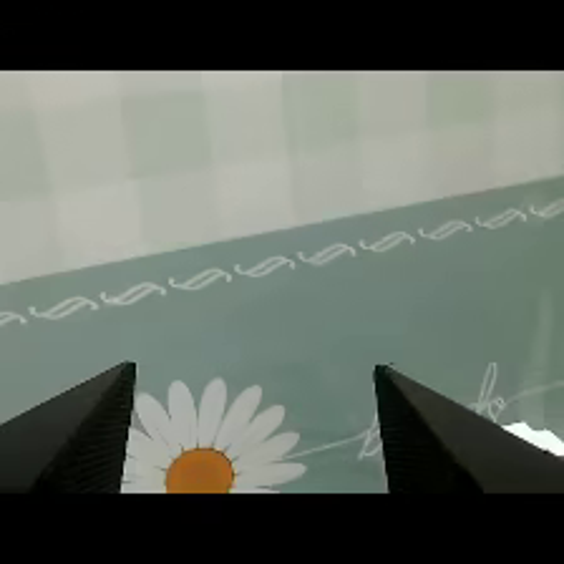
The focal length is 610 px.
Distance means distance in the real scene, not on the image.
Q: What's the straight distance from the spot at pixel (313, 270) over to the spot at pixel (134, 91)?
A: 13.1 centimeters
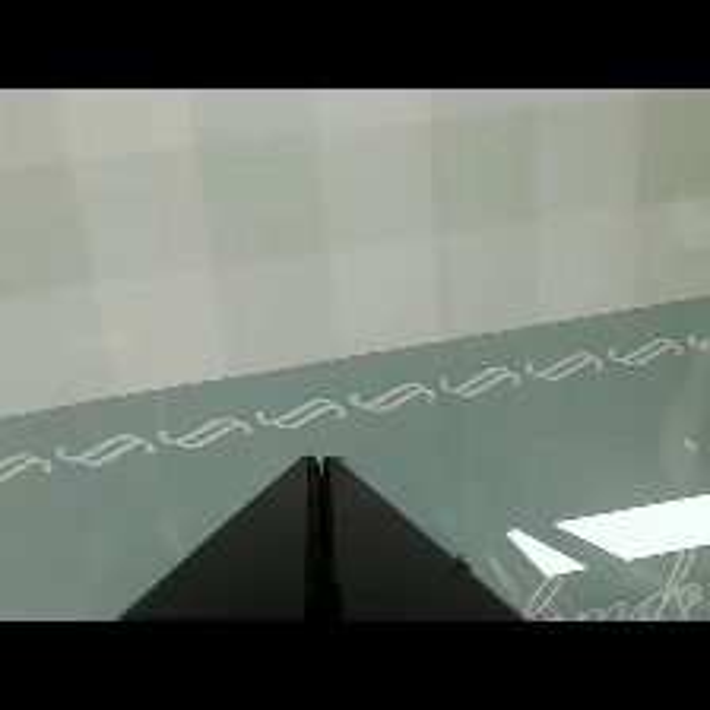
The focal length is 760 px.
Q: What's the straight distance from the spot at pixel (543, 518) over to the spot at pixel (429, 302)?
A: 10.9 centimeters
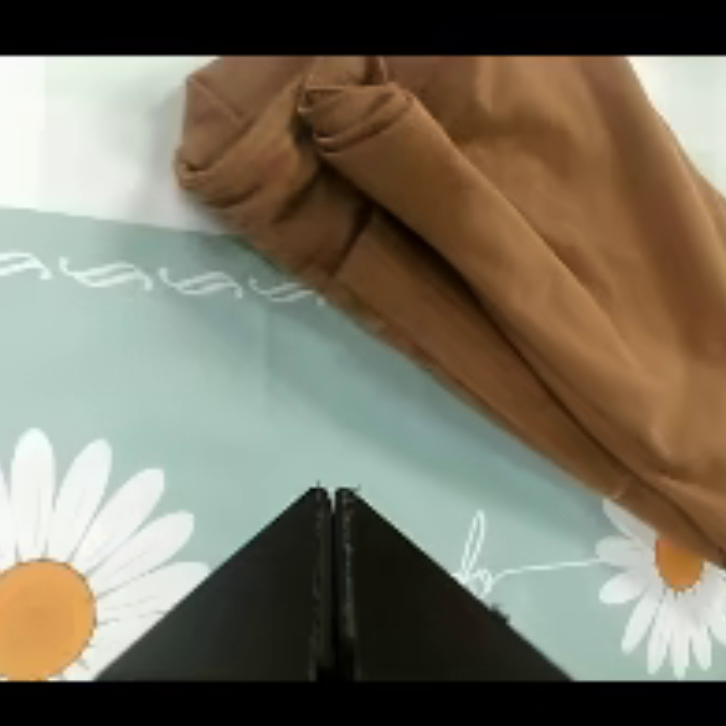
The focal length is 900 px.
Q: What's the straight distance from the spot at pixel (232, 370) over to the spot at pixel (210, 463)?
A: 3.5 centimeters
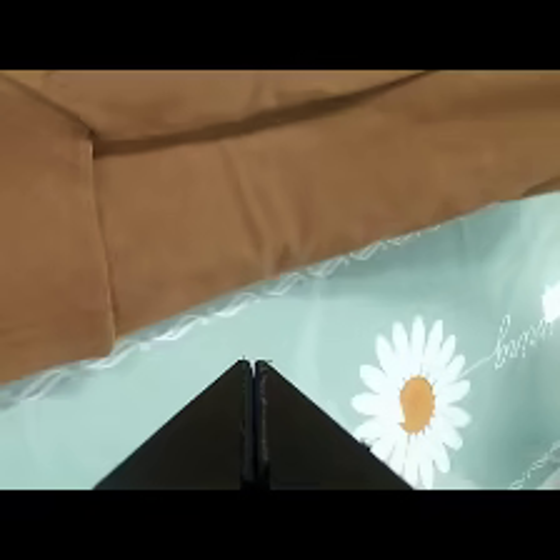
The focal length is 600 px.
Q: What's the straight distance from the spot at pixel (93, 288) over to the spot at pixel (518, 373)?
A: 36.9 centimeters
